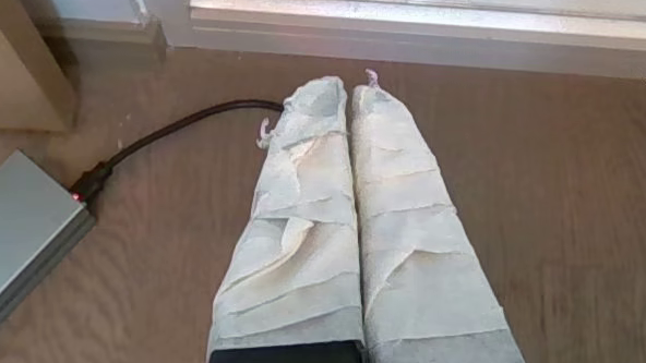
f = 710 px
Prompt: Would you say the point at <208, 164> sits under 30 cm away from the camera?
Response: no

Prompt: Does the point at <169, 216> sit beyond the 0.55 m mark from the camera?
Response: yes

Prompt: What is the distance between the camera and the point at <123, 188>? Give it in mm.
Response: roughly 760 mm

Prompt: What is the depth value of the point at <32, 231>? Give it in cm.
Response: roughly 68.2 cm

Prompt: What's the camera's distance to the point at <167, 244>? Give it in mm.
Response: roughly 740 mm

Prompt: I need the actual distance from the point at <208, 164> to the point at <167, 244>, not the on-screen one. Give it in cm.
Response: roughly 10.0 cm

